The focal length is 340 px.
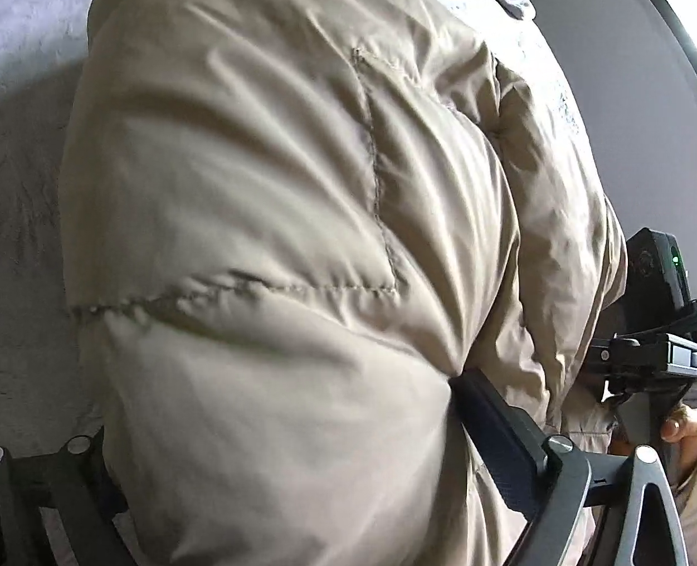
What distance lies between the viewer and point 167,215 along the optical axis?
0.201 ft

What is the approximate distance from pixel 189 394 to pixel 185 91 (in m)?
0.066

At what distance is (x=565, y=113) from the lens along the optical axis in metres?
0.380

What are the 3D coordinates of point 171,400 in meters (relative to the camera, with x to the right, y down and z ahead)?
(-0.034, 0.024, 0.059)

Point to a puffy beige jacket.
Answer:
(293, 161)

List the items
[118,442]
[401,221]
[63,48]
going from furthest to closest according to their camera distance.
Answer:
[63,48]
[401,221]
[118,442]

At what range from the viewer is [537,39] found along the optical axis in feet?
1.332

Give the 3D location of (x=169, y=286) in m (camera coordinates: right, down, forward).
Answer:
(-0.035, 0.001, 0.061)

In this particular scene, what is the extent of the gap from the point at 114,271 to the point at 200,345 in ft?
0.080

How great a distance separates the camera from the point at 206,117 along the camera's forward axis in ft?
0.214

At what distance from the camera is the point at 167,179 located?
0.203ft

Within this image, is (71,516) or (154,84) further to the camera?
(154,84)

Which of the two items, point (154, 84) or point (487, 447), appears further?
point (487, 447)

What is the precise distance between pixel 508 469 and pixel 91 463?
110mm

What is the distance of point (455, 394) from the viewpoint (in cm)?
11.2

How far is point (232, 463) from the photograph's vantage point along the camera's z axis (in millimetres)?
60

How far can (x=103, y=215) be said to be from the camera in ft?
0.197

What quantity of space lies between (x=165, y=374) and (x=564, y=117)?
1.730 feet
